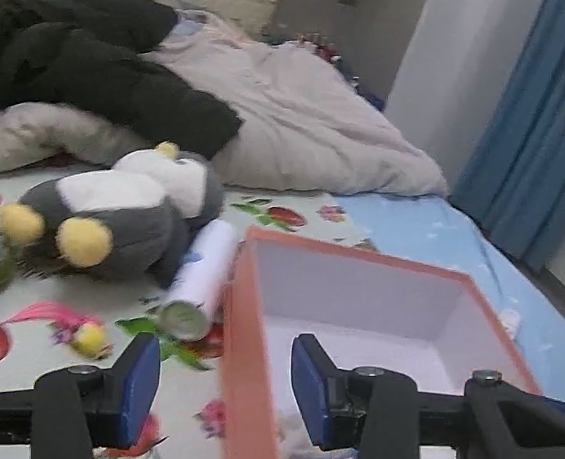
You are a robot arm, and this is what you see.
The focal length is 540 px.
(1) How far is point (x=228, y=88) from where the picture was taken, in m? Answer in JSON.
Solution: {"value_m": 1.100}
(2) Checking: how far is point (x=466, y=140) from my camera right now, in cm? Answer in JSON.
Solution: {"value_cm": 253.6}
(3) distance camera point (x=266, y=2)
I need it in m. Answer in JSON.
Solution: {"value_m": 2.106}
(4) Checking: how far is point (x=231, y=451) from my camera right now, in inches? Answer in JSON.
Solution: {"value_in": 17.3}
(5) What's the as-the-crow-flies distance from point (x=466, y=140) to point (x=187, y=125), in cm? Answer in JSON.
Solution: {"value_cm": 207.6}
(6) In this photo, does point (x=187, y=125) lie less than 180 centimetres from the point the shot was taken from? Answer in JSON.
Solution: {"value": true}
